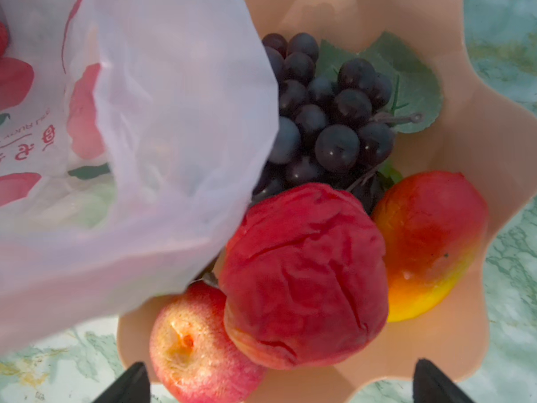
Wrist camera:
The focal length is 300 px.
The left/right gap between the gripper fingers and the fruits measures 10 millimeters to the right.
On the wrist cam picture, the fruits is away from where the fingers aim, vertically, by 26 millimeters up.
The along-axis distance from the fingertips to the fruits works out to 17 millimeters.
